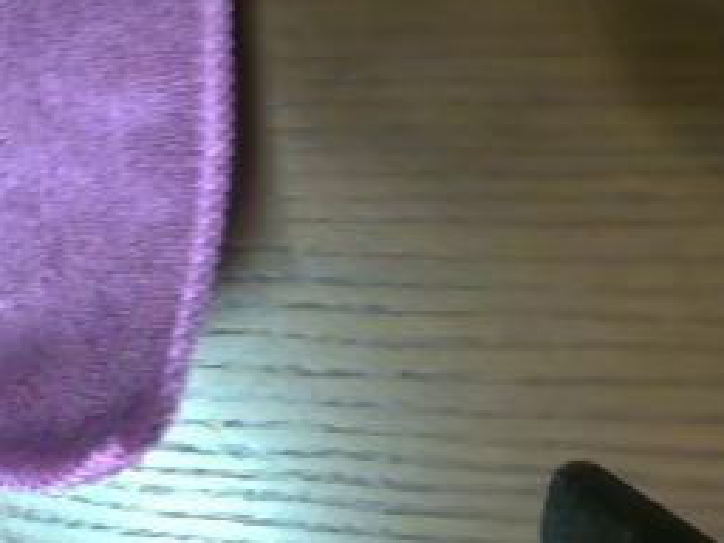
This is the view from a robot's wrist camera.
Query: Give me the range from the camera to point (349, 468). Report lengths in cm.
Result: 16.5
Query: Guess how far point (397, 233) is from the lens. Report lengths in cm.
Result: 15.1
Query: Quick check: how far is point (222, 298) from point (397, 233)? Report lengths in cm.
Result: 3.2
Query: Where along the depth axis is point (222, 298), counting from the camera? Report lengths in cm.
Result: 15.7
